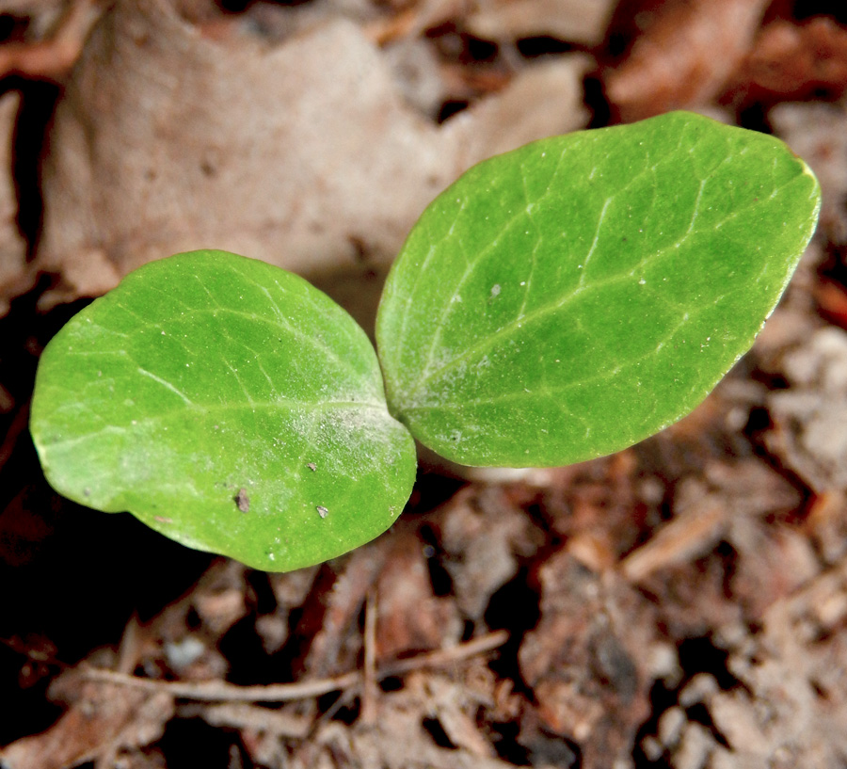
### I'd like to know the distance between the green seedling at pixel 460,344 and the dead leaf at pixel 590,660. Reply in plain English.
The distance from the green seedling at pixel 460,344 to the dead leaf at pixel 590,660 is 3.6 centimetres.

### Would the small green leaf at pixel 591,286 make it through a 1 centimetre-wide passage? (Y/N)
N

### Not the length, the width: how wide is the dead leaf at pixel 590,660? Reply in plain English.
Edge to edge, the dead leaf at pixel 590,660 spans 1.3 centimetres.

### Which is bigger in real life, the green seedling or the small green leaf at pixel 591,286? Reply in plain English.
Regardless of how they appear in the image, the bigger of the green seedling and the small green leaf at pixel 591,286 is the green seedling.

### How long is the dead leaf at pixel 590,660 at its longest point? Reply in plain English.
The span of the dead leaf at pixel 590,660 along its longest direction is 2.2 centimetres.

